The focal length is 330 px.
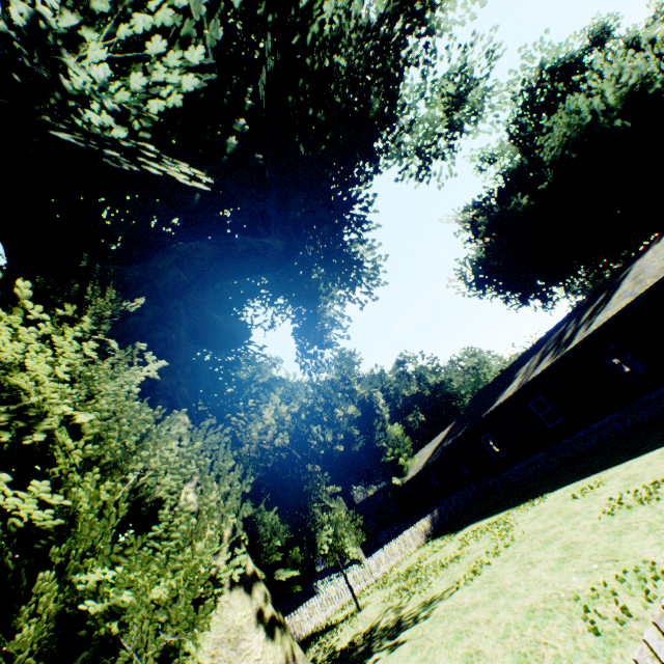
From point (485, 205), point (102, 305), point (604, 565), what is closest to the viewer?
point (102, 305)

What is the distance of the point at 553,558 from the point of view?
328 inches

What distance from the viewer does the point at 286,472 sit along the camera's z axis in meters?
42.0

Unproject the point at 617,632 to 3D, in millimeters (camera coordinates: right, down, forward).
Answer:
(4110, 4318, 4773)

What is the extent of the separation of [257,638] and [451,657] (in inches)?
162

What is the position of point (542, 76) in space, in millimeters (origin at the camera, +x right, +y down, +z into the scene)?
(20487, -24939, 32375)

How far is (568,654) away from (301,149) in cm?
1554

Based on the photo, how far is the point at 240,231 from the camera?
22.7 m

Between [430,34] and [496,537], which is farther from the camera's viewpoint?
[430,34]

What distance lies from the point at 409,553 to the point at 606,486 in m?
15.7

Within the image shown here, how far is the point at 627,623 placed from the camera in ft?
15.9

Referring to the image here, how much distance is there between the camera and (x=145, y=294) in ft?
35.3

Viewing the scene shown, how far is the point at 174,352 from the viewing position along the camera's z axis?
10.1m

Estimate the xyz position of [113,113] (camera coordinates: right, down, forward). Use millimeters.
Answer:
(-3497, -3497, 5316)

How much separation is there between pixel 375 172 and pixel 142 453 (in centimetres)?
1779

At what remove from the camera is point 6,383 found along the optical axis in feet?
12.8

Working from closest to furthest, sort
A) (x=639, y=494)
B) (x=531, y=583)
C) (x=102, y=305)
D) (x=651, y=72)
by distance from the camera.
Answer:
(x=102, y=305)
(x=531, y=583)
(x=639, y=494)
(x=651, y=72)

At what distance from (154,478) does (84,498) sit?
3.16 feet

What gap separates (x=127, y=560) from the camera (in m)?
3.74

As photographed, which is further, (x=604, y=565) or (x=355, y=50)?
(x=355, y=50)

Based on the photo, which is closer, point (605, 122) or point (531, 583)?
point (531, 583)

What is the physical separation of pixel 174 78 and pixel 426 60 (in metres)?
15.2

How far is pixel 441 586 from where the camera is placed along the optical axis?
40.2 ft
